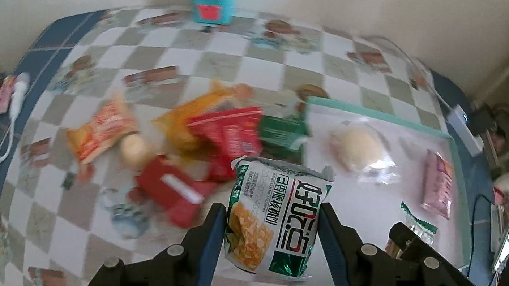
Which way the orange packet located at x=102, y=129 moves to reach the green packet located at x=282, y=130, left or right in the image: right.
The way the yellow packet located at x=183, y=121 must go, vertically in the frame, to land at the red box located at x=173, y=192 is down.
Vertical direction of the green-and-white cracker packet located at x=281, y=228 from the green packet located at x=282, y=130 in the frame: down
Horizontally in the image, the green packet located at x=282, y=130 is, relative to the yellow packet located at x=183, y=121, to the right.
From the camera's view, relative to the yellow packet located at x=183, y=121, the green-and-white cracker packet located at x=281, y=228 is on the right.
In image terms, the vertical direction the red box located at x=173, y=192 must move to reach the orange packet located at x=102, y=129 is up.
